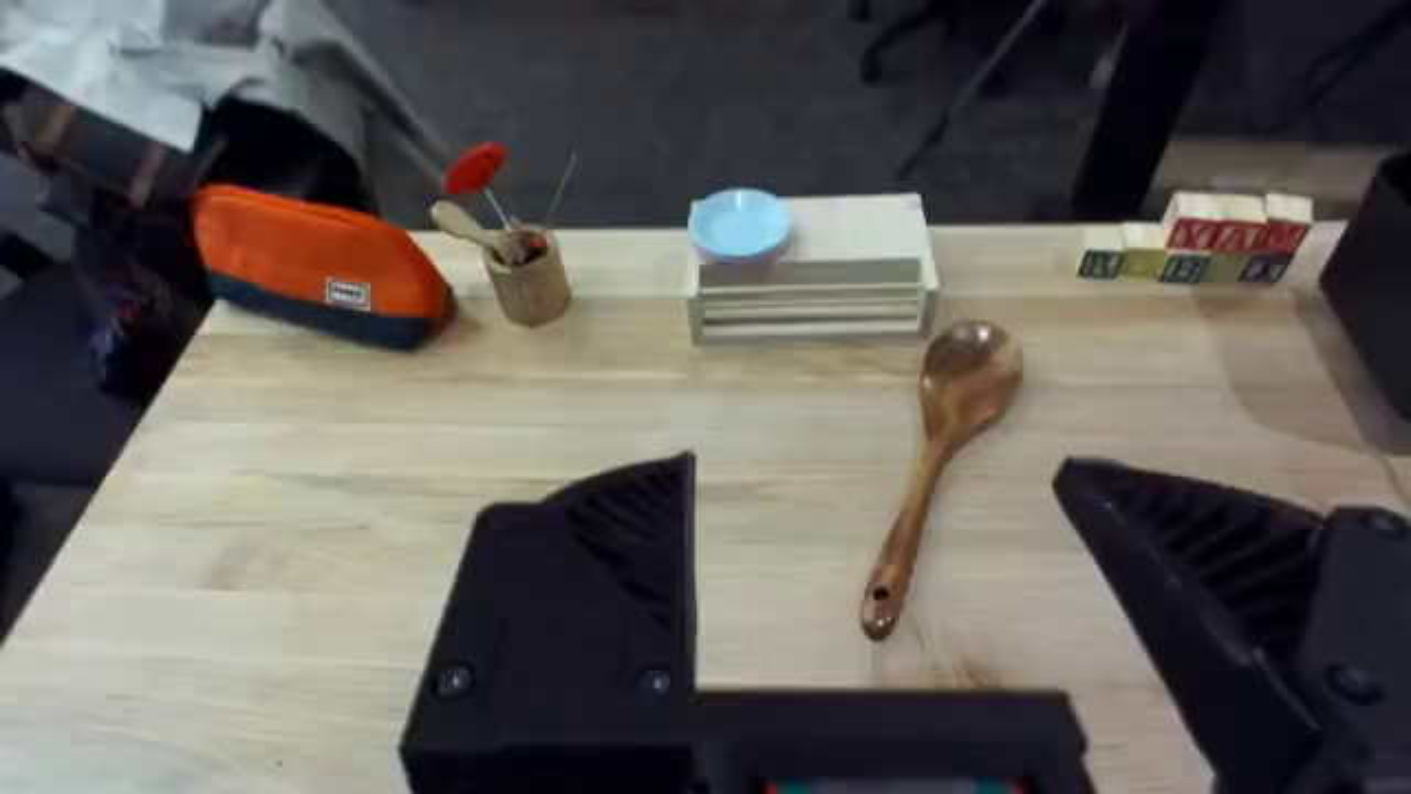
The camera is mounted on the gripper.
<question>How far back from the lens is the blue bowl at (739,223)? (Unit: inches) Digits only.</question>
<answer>24.2</answer>
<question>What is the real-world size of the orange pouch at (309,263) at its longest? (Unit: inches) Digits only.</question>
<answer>9.1</answer>
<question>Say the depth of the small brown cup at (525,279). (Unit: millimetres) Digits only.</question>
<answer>628</answer>
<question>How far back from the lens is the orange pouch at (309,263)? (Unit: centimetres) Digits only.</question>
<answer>63.3</answer>
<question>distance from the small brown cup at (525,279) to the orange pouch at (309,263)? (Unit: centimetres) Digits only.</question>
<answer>17.2</answer>
